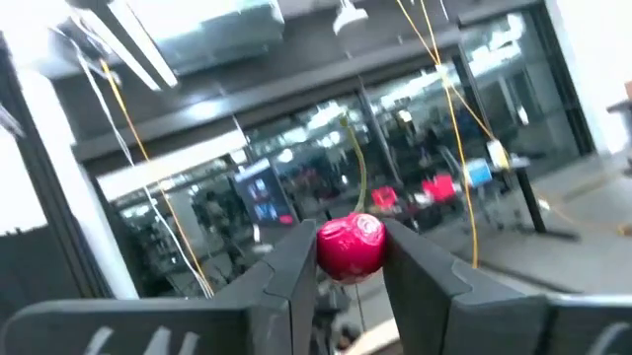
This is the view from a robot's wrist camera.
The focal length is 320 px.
the point at <107, 256> ↔ the point at <139, 113> distance (m) = 1.5
sensor-to-point at <10, 247> distance (m) = 2.5
the point at <139, 113> observed depth (m) = 3.4
distance from the point at <155, 249> to the point at <359, 64> (m) = 3.2
est. distance the point at <355, 20> to the point at <577, 38> (m) = 3.9
the point at <577, 38> observed depth (m) = 4.3
the point at <359, 64> depth (m) = 4.0
